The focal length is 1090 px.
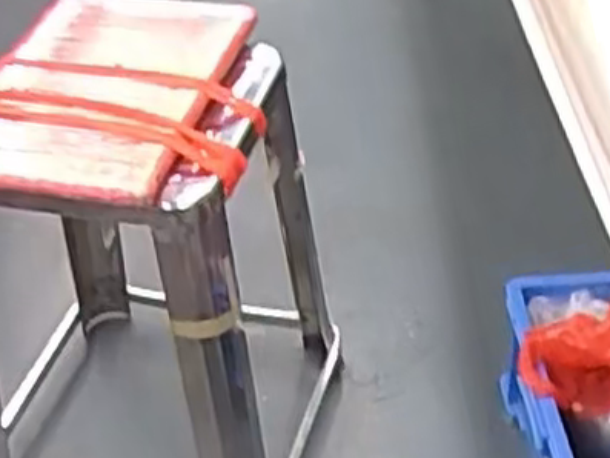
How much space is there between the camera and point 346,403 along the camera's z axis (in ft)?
4.77

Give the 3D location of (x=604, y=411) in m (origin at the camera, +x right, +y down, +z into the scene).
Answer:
(0.333, 0.202, 1.210)

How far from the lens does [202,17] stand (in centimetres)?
118.4

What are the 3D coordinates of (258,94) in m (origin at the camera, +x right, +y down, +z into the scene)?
(-0.051, -0.148, 1.196)

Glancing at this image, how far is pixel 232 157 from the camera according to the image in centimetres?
103.2

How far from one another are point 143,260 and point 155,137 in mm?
658

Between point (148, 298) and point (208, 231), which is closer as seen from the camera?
point (208, 231)

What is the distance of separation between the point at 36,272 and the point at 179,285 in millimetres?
603

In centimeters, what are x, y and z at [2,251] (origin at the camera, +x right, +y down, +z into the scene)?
(-44.1, 3.2, 157.3)

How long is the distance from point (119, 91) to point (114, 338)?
2.074 feet

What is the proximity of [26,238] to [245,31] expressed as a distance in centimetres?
55.6

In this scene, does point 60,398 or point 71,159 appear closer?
point 71,159

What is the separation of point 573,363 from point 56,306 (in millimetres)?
780

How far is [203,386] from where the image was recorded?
3.837ft

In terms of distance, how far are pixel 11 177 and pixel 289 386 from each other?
0.69 meters

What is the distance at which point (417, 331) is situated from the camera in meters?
1.53

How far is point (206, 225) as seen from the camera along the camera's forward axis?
3.268ft

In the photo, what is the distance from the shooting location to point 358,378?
147.3cm

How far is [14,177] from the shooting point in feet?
3.33

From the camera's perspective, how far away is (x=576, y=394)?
1.22 m
